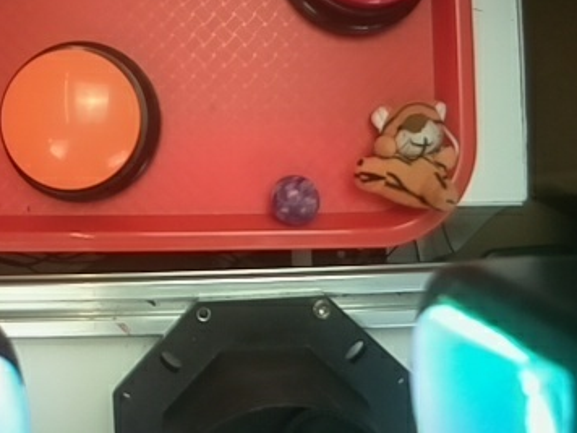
Give the pixel coordinates of the red tray.
(x=221, y=20)
Tell me the distance from the camera to point (x=177, y=385). (in cm)
Point (x=177, y=385) lies at roughly 26.6 centimeters from the camera.
Point to an orange tiger toy.
(x=409, y=156)
What's the camera depth reading for the orange button at pixel (x=72, y=119)? (in cm)
In camera coordinates, the orange button at pixel (x=72, y=119) has a depth of 25.8 centimeters.
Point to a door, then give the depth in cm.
There isn't a door in this view.
